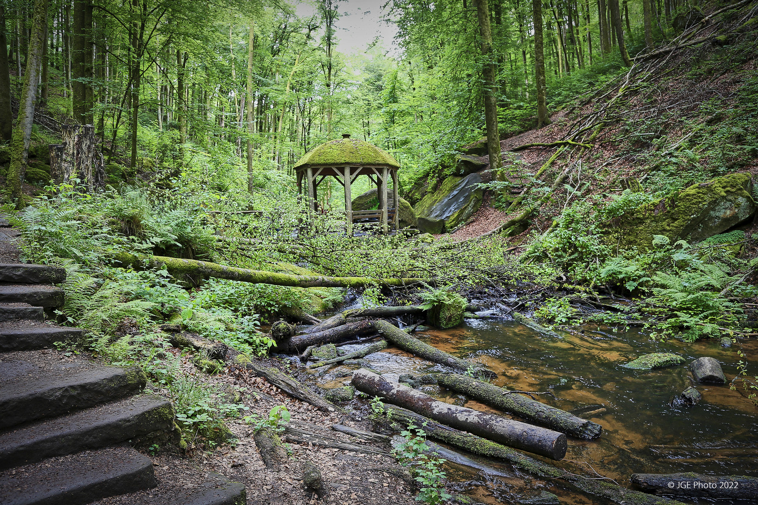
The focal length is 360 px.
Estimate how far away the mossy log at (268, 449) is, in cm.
284.6
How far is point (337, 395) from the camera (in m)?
4.457
